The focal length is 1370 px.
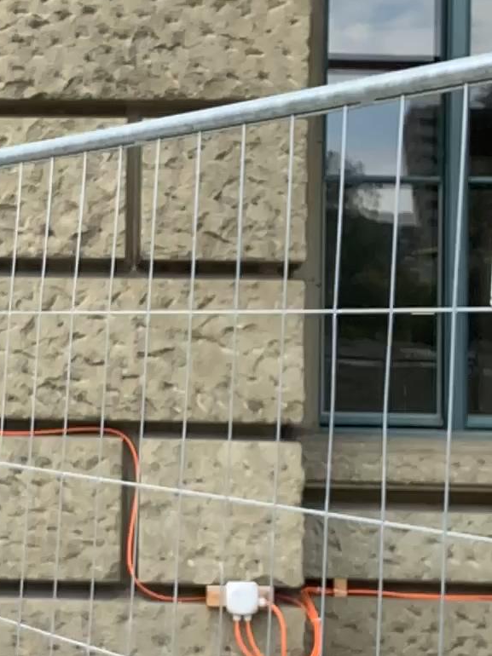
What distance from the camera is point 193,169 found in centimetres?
428

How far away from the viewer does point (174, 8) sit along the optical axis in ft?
14.3

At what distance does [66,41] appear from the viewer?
433 centimetres

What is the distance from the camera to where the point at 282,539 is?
168 inches

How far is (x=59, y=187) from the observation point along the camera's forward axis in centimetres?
424
